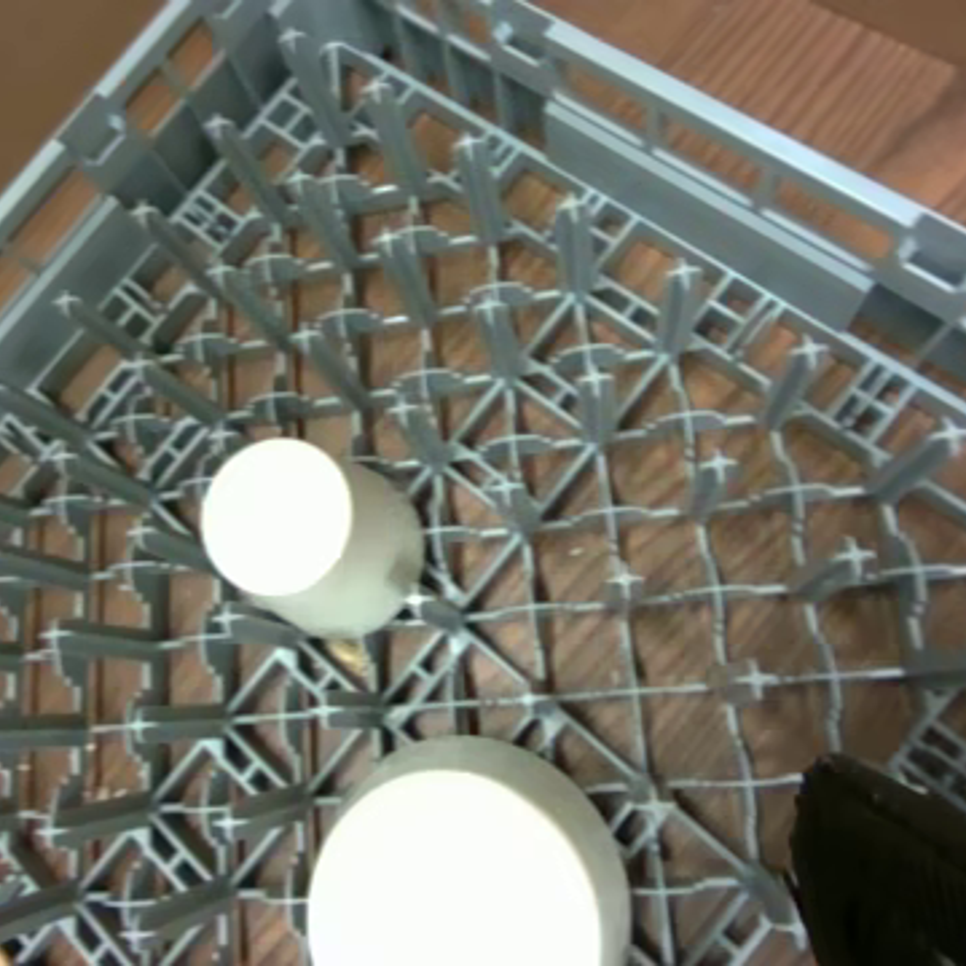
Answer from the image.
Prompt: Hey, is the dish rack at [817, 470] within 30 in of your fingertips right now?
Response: Yes.

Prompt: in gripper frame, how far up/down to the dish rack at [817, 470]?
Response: Down 3.1 in.

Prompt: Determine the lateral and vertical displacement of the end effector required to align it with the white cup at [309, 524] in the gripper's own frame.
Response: Left 1.0 in and down 2.8 in.

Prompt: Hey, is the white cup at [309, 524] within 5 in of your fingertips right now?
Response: No.

